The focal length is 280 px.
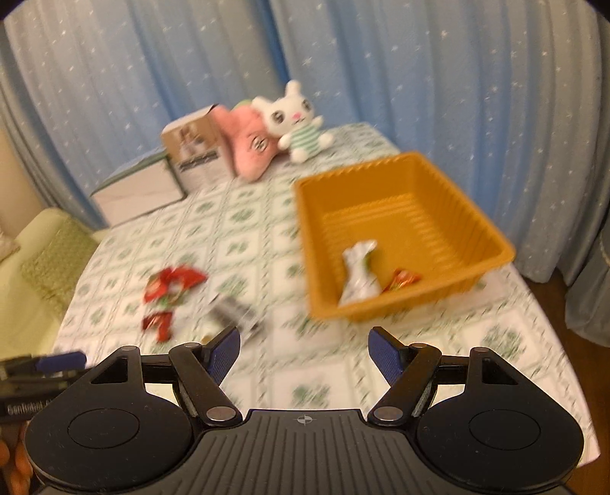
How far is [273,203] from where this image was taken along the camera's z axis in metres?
0.519

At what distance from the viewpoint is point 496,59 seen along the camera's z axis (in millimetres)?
531

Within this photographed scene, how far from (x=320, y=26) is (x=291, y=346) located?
75.1cm

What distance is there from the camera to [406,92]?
0.697 metres

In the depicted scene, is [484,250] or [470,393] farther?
[484,250]

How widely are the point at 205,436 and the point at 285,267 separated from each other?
1.156 ft

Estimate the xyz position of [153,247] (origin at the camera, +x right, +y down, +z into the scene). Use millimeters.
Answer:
(-314, -35, 539)

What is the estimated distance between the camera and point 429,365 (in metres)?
0.079

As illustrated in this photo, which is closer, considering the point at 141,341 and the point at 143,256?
the point at 141,341

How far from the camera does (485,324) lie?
25.2 centimetres

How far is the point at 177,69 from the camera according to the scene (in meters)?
0.701

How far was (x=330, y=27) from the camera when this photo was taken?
1.810 ft

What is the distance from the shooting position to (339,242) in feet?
1.321

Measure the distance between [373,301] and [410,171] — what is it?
0.906 feet

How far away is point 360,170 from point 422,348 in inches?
14.89

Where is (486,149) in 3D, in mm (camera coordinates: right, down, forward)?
(609, -383, 754)

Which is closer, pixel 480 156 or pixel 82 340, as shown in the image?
pixel 82 340

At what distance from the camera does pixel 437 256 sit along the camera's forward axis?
13.29 inches

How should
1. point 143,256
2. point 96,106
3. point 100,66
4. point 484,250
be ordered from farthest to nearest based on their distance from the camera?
point 96,106 > point 100,66 > point 143,256 > point 484,250

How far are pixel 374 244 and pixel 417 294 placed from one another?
130mm

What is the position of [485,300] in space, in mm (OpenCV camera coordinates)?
(204, 41, 271)

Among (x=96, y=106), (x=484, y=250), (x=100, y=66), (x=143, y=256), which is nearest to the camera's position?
(x=484, y=250)

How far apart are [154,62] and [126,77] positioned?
0.386 ft
